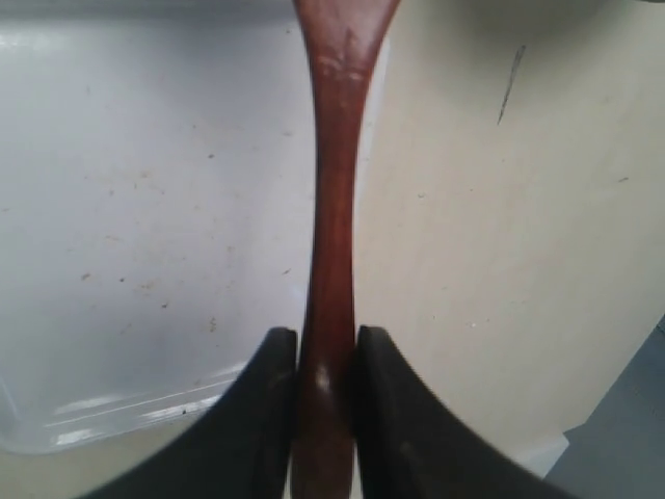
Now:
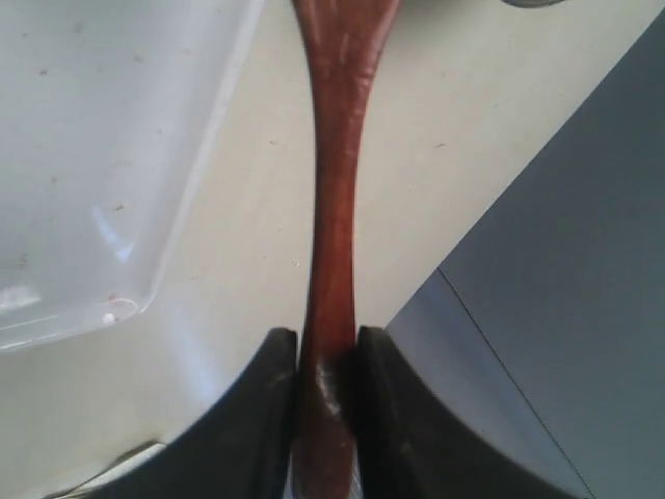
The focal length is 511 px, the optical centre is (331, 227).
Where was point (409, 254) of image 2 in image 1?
[613, 311]
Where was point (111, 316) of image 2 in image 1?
hidden
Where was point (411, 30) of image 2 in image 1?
[557, 58]
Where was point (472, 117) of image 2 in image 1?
[659, 142]
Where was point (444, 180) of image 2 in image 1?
[639, 219]
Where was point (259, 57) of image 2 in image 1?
[394, 113]
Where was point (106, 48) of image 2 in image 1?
[257, 127]
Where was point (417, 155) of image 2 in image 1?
[595, 193]
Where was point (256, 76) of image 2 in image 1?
[394, 132]
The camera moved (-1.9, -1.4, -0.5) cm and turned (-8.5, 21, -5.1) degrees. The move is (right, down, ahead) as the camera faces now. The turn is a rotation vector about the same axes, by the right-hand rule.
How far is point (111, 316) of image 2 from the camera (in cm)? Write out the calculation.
Same point in image 1: hidden, so can't triangulate
Estimated depth ≈ 33.7 cm
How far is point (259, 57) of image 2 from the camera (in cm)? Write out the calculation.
Same point in image 1: (394, 113)
Lens distortion: small
With the camera's turn undone = (394, 113) rotated by (8.5, -21, 5.1) degrees = (217, 24)
Shift in x = 217 - 259 = -42 px
Pixels from centre = 217 - 331 = -114 px
Depth = (focal length · move right - pixels from centre · move ahead) / shift = (511 · (-1.9) - (-114) · (-0.5)) / (-42) = (-970.9 - 57) / (-42) = -1027.9 / (-42) = 24.5 cm
